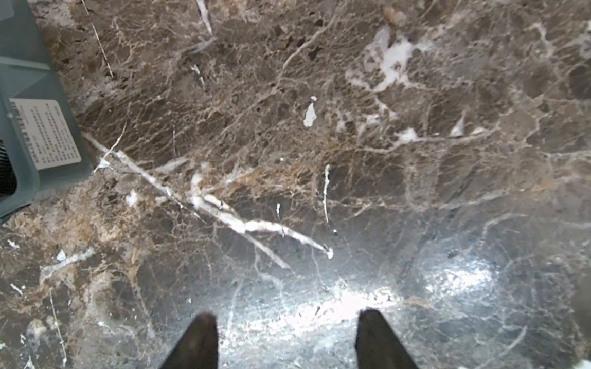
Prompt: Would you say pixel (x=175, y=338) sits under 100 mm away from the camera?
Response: no

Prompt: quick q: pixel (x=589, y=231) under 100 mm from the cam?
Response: no

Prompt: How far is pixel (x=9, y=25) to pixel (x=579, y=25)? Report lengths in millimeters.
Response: 276 mm

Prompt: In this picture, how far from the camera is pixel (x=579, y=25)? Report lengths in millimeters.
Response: 147 mm

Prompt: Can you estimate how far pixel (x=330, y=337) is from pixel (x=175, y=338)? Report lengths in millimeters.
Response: 90 mm

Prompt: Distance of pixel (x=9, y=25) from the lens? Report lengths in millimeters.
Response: 168 mm

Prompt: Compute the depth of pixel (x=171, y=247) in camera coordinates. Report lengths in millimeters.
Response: 203 mm

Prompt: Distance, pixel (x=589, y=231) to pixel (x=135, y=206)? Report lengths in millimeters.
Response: 228 mm

